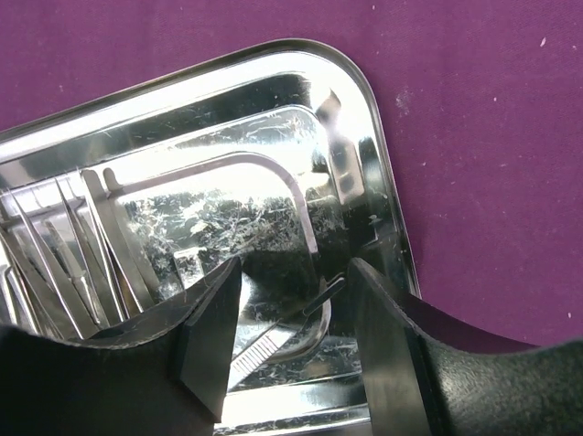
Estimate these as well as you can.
Give me the range from the camera to the surface at [476, 197]. [mm] Digits only. 136
Compare the depth of the surface at [274, 396] and the surface at [259, 70]; which is closer to the camera? surface at [259, 70]
What distance separates the surface at [340, 339] from the camera in mm? Digits only. 154
